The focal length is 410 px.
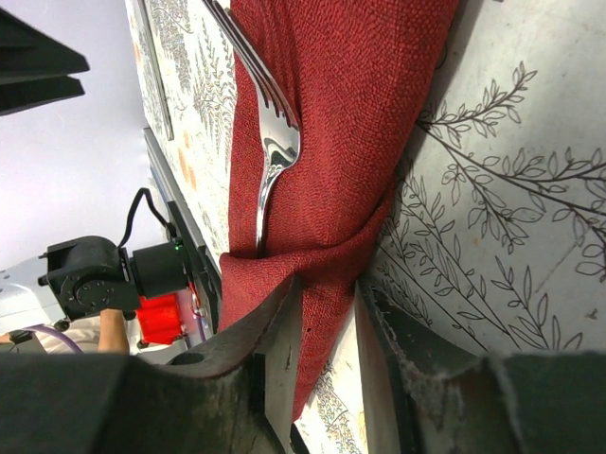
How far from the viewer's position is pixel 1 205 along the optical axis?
0.682 meters

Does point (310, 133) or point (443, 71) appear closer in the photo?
point (443, 71)

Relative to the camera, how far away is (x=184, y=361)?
73 mm

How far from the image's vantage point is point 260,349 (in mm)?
80

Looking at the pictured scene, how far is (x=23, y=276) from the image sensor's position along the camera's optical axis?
43.7cm

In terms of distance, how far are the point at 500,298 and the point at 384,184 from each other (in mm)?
44

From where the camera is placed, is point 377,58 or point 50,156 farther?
point 50,156

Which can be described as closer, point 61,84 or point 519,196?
point 519,196

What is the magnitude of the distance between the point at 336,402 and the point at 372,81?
0.540 feet

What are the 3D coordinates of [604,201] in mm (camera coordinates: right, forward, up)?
(53, 68, 4)

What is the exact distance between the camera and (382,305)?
107 millimetres

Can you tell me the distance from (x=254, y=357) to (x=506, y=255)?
0.059 m

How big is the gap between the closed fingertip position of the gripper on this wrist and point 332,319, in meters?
0.018

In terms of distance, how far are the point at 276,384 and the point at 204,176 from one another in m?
0.294

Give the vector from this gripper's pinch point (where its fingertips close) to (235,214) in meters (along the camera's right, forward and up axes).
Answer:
(-0.042, 0.056, 0.026)

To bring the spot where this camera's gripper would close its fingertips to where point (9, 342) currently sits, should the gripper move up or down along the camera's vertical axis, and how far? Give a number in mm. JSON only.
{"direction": "down", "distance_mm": 166}

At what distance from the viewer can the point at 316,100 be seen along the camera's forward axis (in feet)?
0.387

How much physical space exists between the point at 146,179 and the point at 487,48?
766 millimetres

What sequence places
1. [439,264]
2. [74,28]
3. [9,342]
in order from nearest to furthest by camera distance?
[439,264] < [74,28] < [9,342]

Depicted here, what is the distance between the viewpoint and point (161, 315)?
915 mm

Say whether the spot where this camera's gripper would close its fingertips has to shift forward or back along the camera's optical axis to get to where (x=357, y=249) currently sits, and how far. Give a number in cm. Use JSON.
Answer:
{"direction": "back", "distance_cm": 1.8}

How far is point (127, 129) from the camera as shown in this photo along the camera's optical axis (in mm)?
707

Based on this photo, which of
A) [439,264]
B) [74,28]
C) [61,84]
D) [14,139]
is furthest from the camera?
[14,139]

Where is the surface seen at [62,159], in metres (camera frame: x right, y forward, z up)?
(-0.387, 0.685, 0.109)

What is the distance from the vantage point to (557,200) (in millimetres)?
75

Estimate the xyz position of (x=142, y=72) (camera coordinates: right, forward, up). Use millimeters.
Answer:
(-213, 561, 206)

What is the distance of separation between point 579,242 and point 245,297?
0.153m
